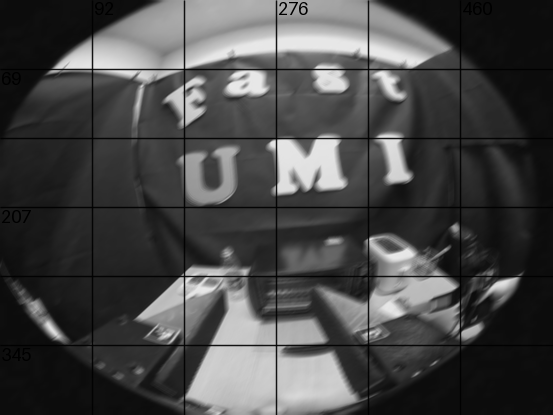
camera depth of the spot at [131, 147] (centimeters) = 66.3
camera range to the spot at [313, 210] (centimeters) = 80.8
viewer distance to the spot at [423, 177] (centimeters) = 72.5
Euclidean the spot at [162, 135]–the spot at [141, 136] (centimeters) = 13.6
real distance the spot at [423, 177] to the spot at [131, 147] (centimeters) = 150.9
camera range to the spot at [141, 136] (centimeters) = 71.2
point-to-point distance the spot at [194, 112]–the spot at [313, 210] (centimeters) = 79.8
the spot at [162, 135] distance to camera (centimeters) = 74.1
